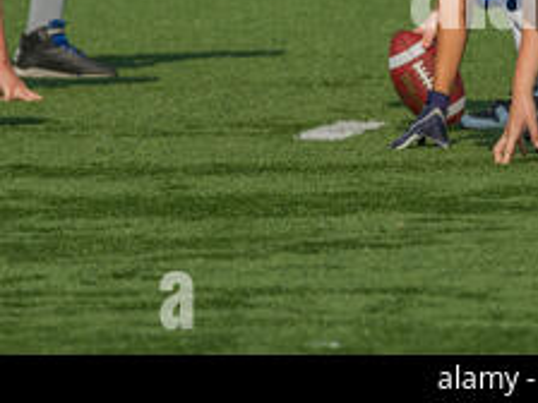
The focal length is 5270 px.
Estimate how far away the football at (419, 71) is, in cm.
1628.1
